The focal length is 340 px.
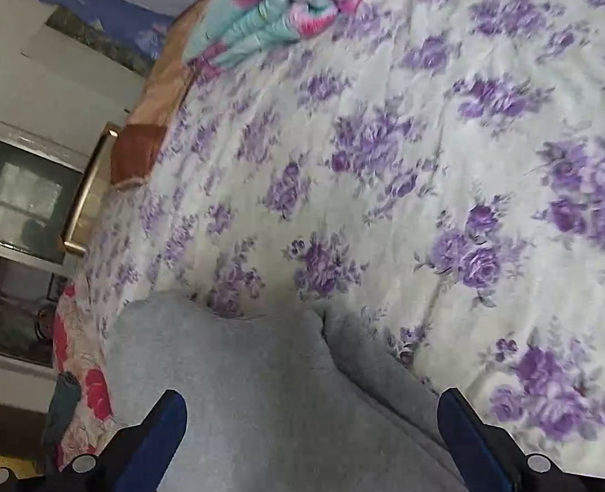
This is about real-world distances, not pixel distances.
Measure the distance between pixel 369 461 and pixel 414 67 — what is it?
0.264 m

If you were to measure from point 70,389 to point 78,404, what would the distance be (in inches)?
1.72

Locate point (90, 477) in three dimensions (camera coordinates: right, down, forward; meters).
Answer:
(-0.052, 0.051, 0.055)

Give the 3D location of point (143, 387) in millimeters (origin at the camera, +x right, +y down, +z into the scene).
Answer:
(-136, 114, 247)

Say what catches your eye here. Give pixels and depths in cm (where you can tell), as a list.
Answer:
- wooden headboard [89, 189]: 141.4 cm
- pants [284, 449]

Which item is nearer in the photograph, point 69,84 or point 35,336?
point 69,84

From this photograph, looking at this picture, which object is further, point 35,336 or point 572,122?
point 35,336

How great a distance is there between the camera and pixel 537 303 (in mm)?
124

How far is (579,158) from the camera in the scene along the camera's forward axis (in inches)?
4.96

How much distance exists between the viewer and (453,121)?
0.623 feet

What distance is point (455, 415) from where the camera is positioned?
8.9cm

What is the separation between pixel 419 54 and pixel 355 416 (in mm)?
260

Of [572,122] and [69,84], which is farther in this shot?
[69,84]

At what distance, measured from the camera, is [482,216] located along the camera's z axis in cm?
15.9

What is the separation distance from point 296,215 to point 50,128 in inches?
66.02

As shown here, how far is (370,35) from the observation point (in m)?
0.276

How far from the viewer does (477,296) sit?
0.147 meters

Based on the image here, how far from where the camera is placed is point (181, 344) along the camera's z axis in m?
0.235
